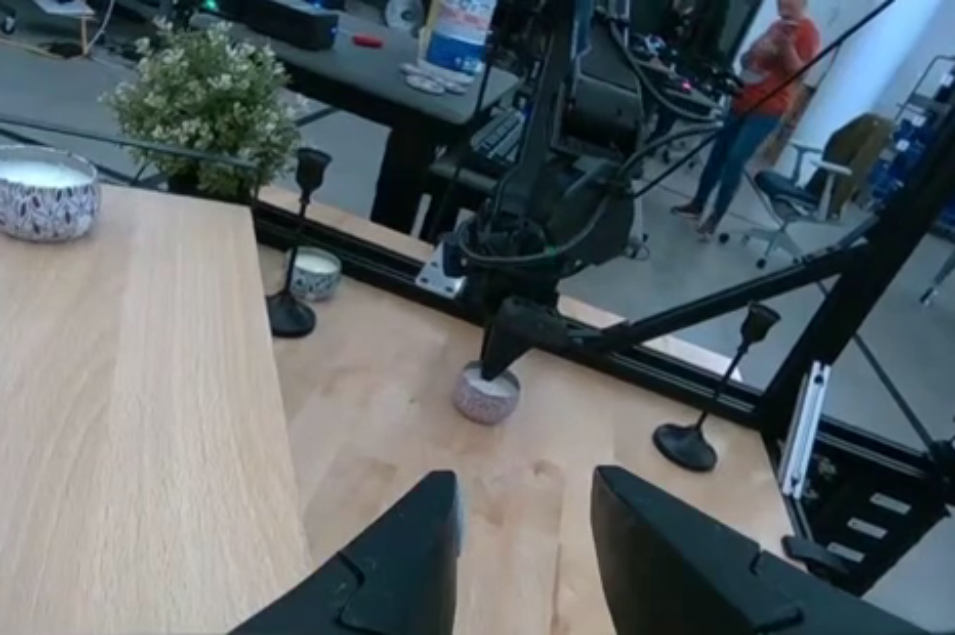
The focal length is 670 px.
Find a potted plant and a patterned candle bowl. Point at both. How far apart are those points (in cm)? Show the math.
Potted plant: pixel (203, 103), depth ~ 60.1 cm
Patterned candle bowl: pixel (35, 183), depth ~ 35.8 cm
Gap in the image plane ~ 14.3 cm
Depth gap = 60.1 - 35.8 = 24.3 cm
Distance = sqrt(gap in the image plane**2 + depth gap**2) = sqrt(14.3**2 + 24.3**2) = 28.2 cm
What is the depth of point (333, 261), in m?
0.72
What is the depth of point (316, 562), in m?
0.43
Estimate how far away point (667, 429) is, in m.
0.69
